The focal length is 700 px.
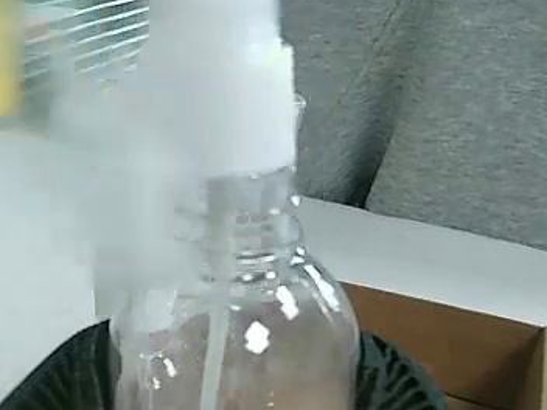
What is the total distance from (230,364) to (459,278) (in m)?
0.37

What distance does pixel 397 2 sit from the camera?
0.44m

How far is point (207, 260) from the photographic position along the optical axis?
10.3 centimetres

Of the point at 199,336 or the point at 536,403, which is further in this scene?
the point at 536,403

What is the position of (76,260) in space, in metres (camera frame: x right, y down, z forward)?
(-0.136, 0.038, 0.477)

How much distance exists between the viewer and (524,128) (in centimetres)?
45.0

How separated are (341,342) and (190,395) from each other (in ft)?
0.09

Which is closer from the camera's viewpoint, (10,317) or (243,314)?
(243,314)

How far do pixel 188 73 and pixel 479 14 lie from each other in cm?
37.3

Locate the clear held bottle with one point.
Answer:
[240, 288]

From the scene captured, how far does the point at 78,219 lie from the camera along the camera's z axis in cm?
52.7

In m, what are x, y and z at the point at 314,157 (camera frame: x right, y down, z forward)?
(0.031, -0.036, 0.536)

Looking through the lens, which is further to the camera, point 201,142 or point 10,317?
point 10,317

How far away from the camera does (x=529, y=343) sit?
31.1cm

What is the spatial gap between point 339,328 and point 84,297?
349 millimetres

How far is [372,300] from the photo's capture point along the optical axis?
0.33 meters

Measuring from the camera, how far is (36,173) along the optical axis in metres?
0.58

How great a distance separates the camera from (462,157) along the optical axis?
47.5cm
